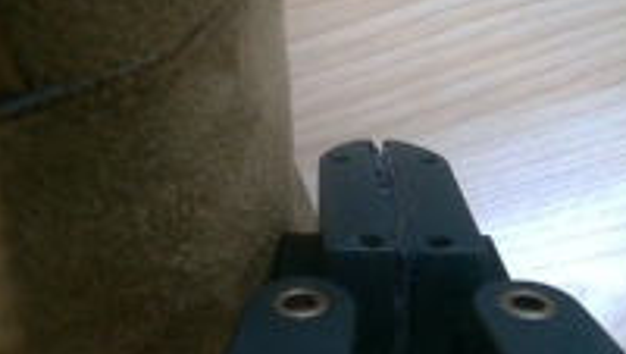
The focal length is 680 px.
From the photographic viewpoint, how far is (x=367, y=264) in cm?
8.6

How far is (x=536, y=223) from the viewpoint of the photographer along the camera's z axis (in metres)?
0.165

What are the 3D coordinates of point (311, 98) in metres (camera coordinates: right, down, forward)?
(0.000, -0.021, 0.186)

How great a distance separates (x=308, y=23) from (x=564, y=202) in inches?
3.55

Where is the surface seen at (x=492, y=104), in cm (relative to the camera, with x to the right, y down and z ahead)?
(5.0, -2.0, 18.8)

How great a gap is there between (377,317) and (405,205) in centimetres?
1.9

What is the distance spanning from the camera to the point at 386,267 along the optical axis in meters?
0.086

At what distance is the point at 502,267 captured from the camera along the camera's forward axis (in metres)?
0.092

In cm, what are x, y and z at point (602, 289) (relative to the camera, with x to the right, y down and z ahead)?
(6.8, 2.6, 15.5)

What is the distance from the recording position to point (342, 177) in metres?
0.110

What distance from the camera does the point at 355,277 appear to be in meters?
0.086

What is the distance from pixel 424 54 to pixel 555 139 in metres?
0.045

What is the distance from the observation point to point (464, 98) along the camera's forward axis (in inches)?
7.44

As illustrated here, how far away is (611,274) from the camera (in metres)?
0.158

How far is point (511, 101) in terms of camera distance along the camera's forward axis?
189 mm
